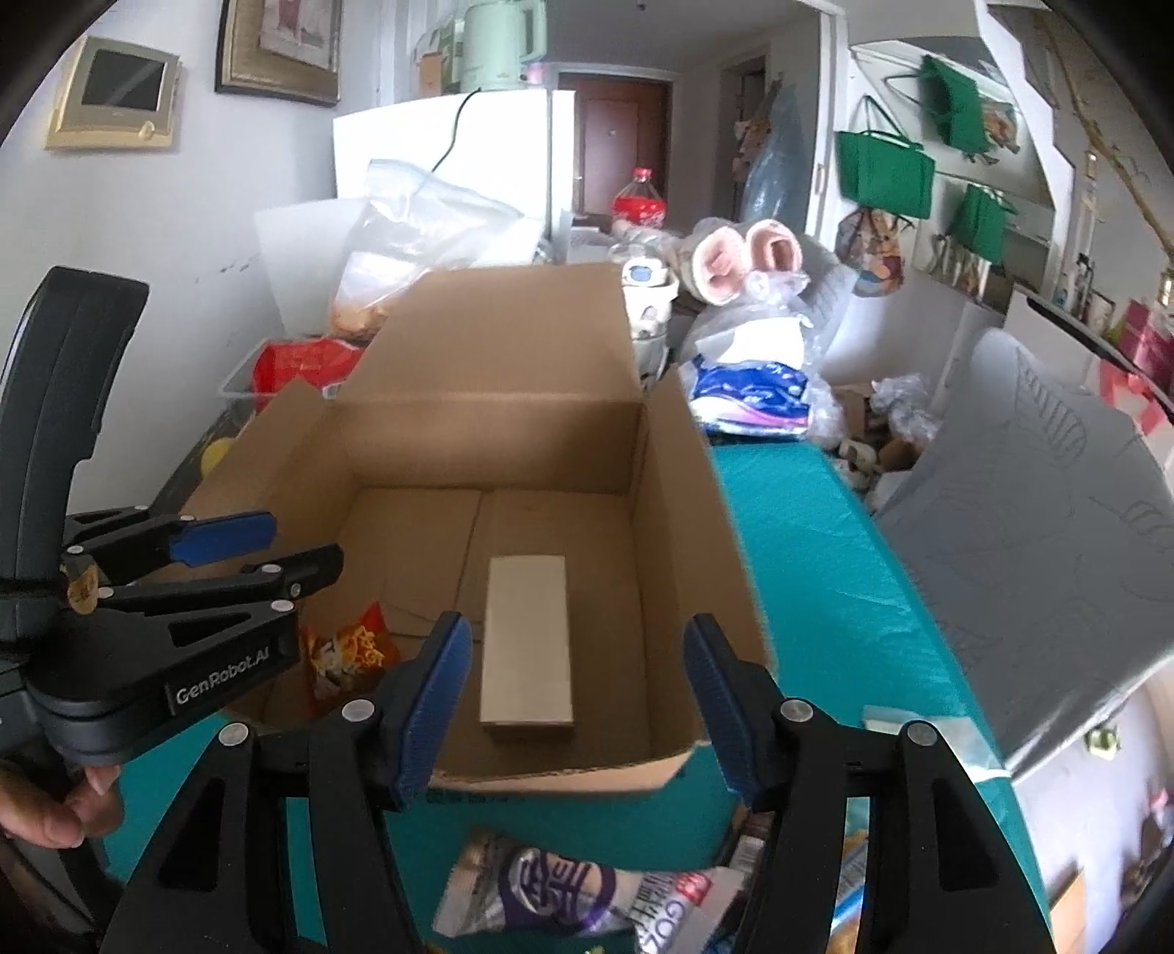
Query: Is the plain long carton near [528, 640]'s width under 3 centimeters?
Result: no
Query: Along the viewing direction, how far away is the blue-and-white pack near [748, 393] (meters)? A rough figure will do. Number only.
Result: 0.43
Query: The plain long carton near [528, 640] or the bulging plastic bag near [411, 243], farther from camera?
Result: bulging plastic bag
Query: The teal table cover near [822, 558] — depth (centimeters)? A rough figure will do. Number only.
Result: 31
